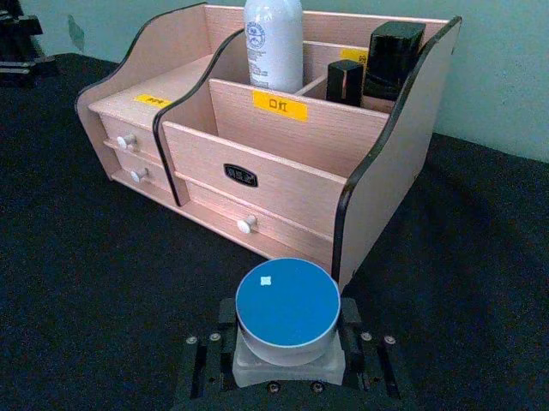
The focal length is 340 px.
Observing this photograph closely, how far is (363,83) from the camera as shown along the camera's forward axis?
0.244 m

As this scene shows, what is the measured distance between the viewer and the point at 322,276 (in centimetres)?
15.0

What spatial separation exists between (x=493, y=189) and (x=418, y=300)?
0.150m

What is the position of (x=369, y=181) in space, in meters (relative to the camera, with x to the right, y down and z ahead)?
(0.057, -0.014, 0.199)

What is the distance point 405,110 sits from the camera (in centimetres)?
21.2

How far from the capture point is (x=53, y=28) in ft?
2.575

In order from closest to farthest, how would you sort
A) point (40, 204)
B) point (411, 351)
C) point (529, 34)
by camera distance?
point (411, 351) → point (529, 34) → point (40, 204)

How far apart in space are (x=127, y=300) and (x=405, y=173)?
23.8cm

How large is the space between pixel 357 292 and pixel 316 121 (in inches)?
4.98

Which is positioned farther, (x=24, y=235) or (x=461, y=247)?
(x=24, y=235)

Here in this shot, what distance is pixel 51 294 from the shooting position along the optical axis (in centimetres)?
25.5

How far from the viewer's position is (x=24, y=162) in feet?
1.352

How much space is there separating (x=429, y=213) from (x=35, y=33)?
459mm

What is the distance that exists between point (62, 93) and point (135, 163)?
1.224ft

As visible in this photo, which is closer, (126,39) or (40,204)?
(40,204)

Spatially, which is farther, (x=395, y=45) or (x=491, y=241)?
(x=491, y=241)

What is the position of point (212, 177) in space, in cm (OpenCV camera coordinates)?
(-4.7, -2.2, 26.4)

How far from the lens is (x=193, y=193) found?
0.309 m

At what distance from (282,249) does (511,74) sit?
28.4cm

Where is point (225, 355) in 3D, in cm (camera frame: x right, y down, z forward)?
(-1.9, 6.0, 13.3)

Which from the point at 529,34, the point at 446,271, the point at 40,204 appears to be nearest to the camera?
the point at 446,271

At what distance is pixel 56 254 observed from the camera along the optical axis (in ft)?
0.939

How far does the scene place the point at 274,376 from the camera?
14.3 cm
